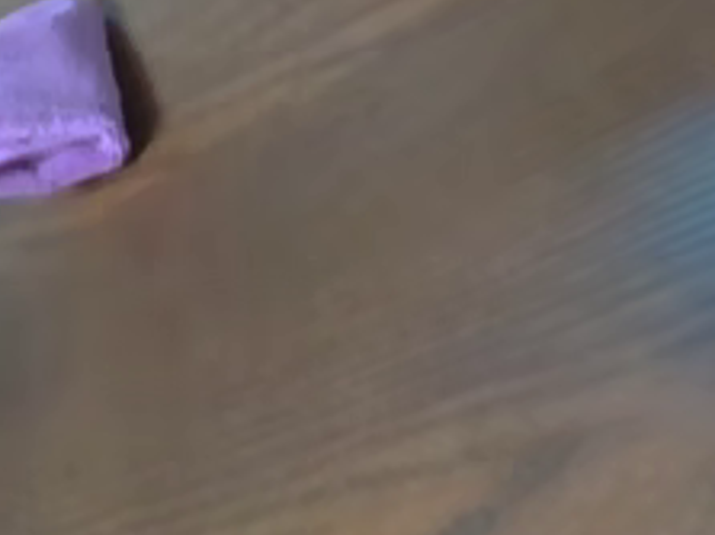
**Question:** What's the camera depth reading for the point at [597, 261]?
**Answer:** 326 millimeters

**Question:** Need to know how much deeper the point at [286, 177] is than the point at [674, 113].
**Answer:** 83 millimeters

**Question:** Of the point at [713, 245] and the point at [206, 181], which is a longer way from the camera?
**Answer:** The point at [206, 181]

**Question:** From the viewpoint of this shot, is the point at [219, 353] under 600 millimeters away?
**Answer:** Yep

